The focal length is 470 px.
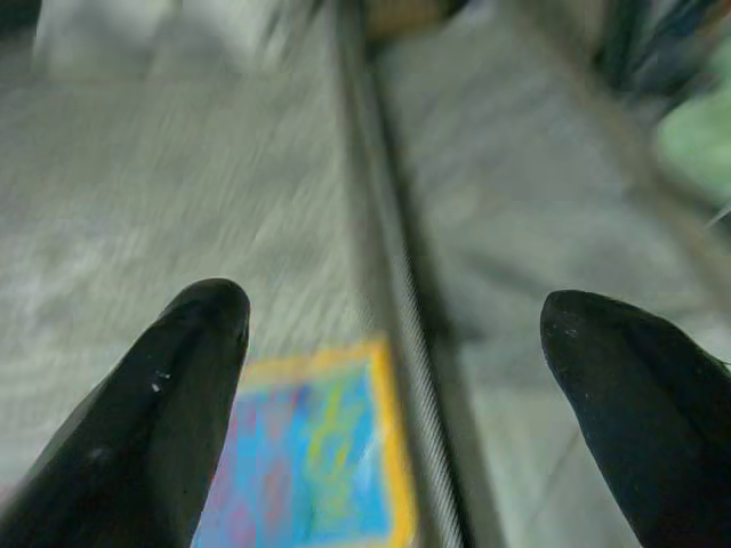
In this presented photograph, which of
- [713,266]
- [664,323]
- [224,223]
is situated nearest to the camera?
[664,323]

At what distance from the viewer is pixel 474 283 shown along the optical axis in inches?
34.45

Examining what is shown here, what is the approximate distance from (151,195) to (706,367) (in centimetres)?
55.1

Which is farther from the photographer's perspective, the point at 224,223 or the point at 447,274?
the point at 447,274

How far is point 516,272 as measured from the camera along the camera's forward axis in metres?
0.870

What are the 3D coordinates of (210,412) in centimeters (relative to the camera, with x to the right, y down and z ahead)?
(-2.7, 2.3, 7.9)

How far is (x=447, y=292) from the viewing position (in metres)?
0.877

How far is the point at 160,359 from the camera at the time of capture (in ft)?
0.222

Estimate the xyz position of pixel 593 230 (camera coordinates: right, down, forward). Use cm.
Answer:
(42.8, -8.7, 88.7)

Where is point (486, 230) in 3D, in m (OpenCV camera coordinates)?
(0.235, -0.091, 0.938)

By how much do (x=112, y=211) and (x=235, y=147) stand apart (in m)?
0.159

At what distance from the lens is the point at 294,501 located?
267mm

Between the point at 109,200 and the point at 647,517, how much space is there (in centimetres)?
57.6

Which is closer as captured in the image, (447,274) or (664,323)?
(664,323)

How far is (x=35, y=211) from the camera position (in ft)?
1.740

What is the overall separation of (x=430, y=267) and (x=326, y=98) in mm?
401

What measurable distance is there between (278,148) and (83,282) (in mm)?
261

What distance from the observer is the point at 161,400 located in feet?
0.203

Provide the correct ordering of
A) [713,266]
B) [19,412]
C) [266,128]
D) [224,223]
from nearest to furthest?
[19,412] < [224,223] < [266,128] < [713,266]

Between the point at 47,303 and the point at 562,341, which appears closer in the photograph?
the point at 562,341

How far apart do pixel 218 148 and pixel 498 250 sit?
0.557m

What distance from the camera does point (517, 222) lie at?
0.931 metres

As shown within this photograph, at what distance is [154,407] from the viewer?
2.39 inches
